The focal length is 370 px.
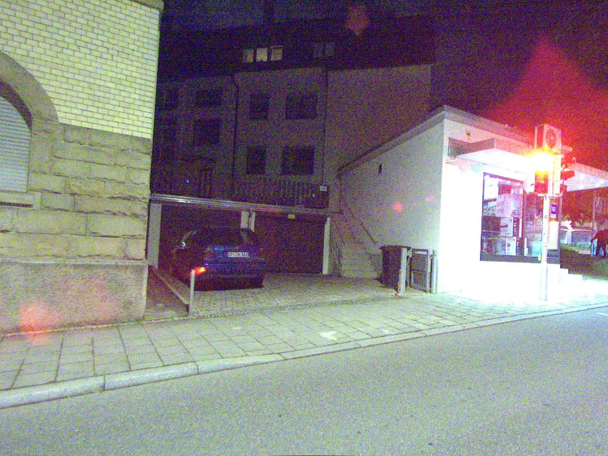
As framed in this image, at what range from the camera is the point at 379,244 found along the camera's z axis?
12.1 metres

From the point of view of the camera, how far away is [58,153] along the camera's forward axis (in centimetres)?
518

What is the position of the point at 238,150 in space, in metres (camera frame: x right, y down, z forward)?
(-3.36, -3.84, 19.42)

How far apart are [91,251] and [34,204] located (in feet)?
2.94

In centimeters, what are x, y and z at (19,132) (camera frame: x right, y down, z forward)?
(-382, -124, 517)

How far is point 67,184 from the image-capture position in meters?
5.22

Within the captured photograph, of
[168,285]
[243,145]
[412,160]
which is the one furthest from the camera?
[243,145]

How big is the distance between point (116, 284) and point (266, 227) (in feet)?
25.6

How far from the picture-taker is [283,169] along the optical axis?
18892 mm

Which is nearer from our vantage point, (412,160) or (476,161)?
(476,161)

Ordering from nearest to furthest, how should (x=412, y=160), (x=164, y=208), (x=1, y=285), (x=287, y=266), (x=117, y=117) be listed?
(x=1, y=285)
(x=117, y=117)
(x=412, y=160)
(x=164, y=208)
(x=287, y=266)

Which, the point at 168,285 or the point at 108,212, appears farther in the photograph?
the point at 168,285

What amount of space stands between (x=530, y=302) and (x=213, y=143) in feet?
52.6

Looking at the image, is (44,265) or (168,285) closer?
(44,265)

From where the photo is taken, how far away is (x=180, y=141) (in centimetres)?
1993

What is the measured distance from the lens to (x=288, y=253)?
1340 centimetres

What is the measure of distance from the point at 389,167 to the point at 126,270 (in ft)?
27.6

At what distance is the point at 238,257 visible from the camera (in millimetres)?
8197

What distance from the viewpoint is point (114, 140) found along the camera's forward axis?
18.1 feet

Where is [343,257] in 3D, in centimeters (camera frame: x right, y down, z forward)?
(136, 96, 1266)

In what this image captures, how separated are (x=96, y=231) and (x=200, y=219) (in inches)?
279

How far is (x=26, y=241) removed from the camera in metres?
5.00

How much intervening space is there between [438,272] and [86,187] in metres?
7.37
